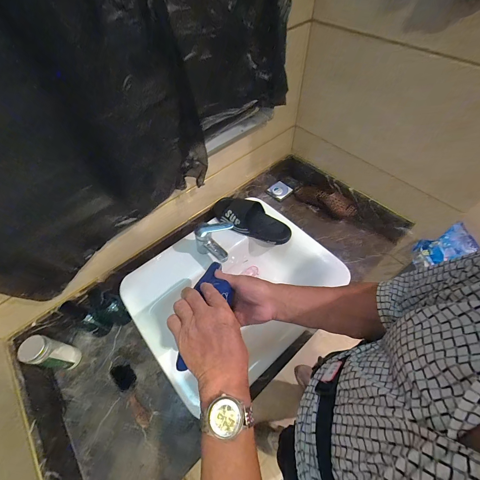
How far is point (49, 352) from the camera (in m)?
0.59
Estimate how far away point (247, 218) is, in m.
0.76
